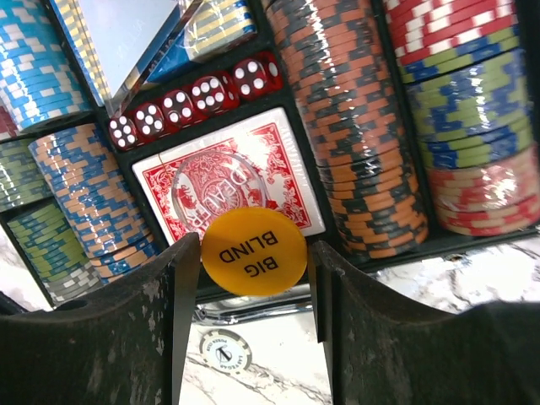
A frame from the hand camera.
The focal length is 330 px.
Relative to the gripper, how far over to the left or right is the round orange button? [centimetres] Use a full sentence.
The lateral offset of the round orange button from the gripper fingertips is 0.2 cm left.
